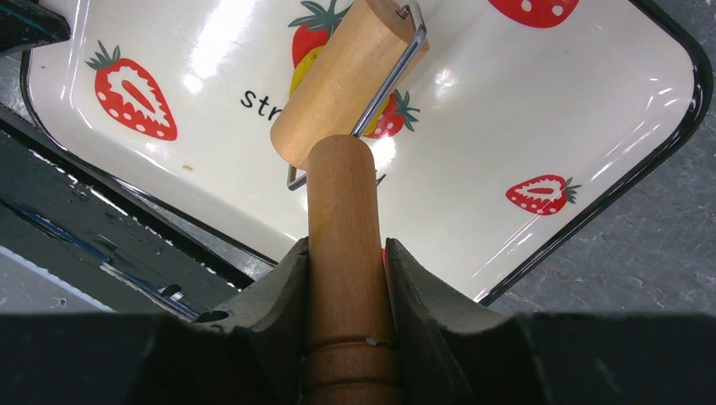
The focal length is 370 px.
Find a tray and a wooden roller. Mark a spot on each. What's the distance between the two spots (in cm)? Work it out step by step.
Tray: at (553, 97), depth ≈ 21.4 cm
Wooden roller: at (346, 75), depth ≈ 17.3 cm
Gap in the image plane ≈ 12.1 cm
Depth gap = 21.4 − 17.3 = 4.1 cm
Straight-line distance = √(gap in the image plane² + depth gap²) = √(12.1² + 4.1²) = 12.8 cm
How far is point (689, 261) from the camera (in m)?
0.265
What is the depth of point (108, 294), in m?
0.339
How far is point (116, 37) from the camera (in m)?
0.221
